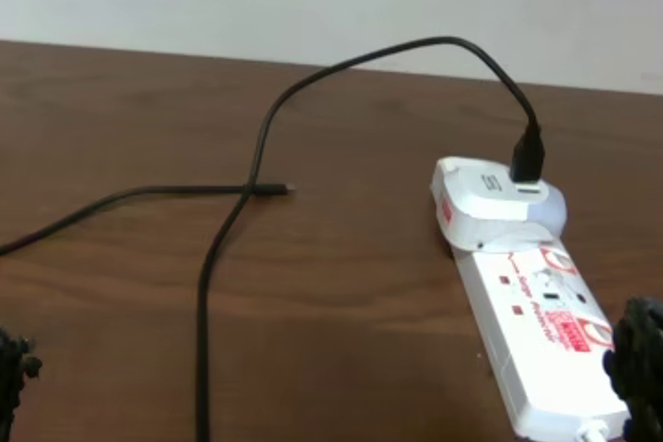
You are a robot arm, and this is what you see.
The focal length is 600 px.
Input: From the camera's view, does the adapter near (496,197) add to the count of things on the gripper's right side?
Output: yes
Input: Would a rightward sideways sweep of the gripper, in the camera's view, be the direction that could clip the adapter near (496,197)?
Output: yes
